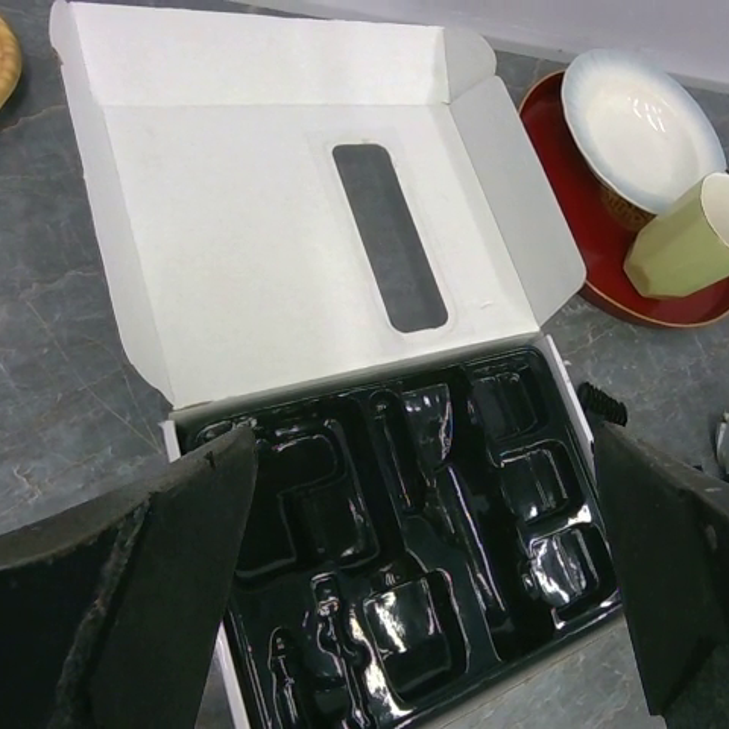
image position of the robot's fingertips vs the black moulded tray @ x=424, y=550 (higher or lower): higher
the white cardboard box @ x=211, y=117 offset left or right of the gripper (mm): left 145
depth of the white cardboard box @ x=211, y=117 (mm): 398
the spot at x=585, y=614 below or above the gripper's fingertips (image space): below
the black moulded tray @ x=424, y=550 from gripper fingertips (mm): 236
